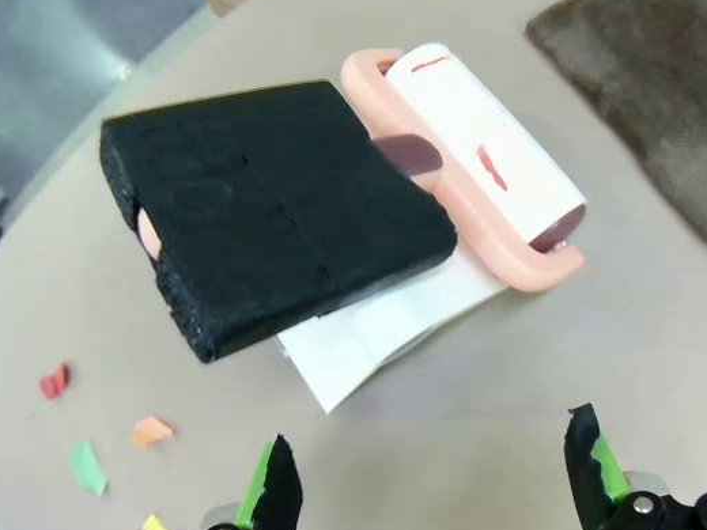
**Camera distance of the black block at pixel (275, 207) (meters)?**
roughly 0.128 m

**Range to point (105, 421) (meters)?**
roughly 0.281 m

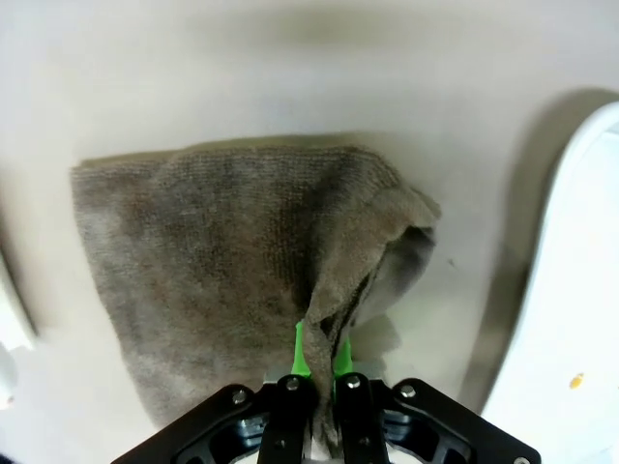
**Camera distance of point (486, 393) (meters)?**
roughly 0.189 m

**Range to point (268, 51) (meters)?**
roughly 0.119 m

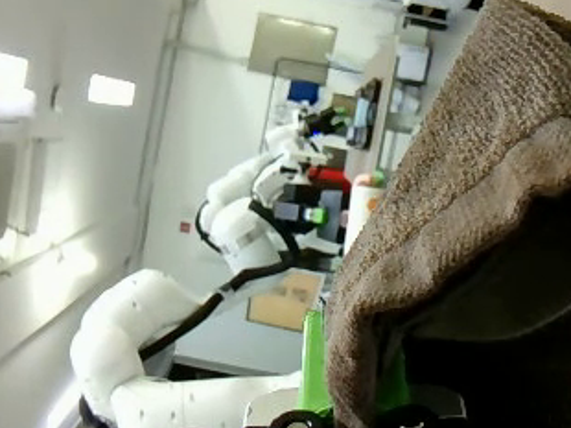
**Camera distance of point (32, 292) (meters)?**
roughly 3.887 m

**Range to point (115, 28) (meters)?**
roughly 4.516 m

